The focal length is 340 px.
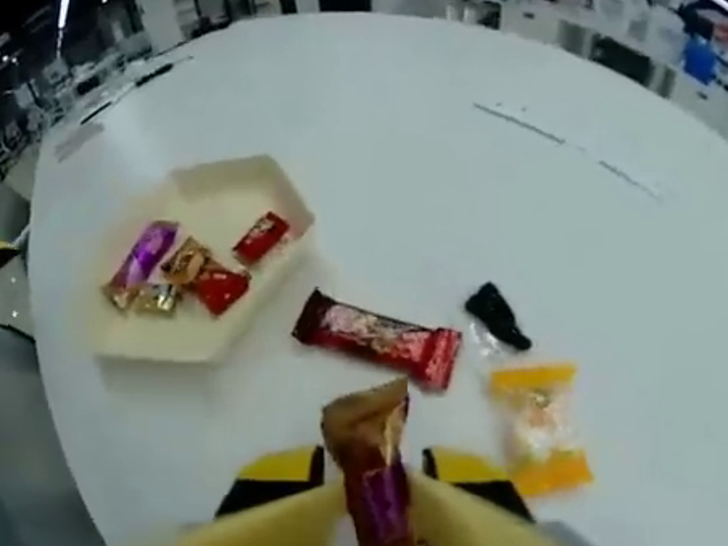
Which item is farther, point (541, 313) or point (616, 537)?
point (541, 313)

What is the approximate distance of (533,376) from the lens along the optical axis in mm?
166

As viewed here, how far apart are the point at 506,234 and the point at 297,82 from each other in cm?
43.4

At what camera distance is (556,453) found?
0.14 m

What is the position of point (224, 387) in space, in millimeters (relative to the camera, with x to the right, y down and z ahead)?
(-88, 71, 192)

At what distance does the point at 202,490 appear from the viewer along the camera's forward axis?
5.97 inches

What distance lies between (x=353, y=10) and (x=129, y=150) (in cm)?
249.3

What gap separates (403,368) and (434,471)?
96mm

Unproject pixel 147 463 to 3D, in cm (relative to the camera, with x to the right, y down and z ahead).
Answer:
(-14.3, 11.9, 16.1)

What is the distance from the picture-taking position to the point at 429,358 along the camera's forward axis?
7.20 inches

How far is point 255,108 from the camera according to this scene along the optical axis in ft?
1.45

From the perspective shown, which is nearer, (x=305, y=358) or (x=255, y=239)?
(x=305, y=358)

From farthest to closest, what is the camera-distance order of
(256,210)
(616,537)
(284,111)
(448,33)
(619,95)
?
(448,33) → (619,95) → (284,111) → (256,210) → (616,537)

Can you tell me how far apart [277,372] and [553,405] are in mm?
162

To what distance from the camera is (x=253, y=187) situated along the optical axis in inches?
11.59

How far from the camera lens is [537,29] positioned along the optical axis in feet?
4.92

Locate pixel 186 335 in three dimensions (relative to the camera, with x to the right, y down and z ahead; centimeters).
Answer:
(-12.5, 4.2, 21.2)

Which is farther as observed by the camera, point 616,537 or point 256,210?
point 256,210

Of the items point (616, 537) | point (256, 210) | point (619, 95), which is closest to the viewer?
point (616, 537)

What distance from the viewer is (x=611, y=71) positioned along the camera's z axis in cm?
57.6

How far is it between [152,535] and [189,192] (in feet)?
0.98

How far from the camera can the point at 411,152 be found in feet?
1.07

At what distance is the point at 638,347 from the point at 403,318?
0.571 ft
